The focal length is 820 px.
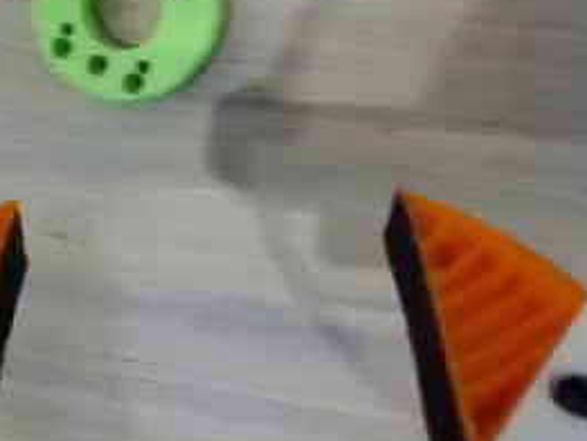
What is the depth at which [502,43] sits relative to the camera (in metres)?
0.367

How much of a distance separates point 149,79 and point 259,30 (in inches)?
2.19

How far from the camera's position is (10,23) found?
0.387 m

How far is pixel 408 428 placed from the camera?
418mm

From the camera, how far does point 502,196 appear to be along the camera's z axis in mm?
384

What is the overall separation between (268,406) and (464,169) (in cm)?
15.2

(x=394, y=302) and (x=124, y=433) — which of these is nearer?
(x=394, y=302)

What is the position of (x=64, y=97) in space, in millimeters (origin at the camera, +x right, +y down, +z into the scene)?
(-113, -60, 393)

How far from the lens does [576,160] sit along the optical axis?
0.377m

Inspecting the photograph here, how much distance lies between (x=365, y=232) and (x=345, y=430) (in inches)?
4.05

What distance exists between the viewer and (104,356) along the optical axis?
16.76 inches

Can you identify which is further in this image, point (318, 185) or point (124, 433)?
point (124, 433)

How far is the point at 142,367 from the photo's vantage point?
1.395ft

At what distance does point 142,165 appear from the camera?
0.398 m

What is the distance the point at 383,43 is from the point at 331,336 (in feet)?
0.466

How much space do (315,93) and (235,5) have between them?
0.180 feet

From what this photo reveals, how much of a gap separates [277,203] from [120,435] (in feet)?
0.508

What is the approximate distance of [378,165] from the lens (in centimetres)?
38.6

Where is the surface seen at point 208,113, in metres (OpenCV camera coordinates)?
(-0.041, -0.051, 0.388)

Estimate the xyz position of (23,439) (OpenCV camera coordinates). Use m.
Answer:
(-0.149, 0.121, 0.444)
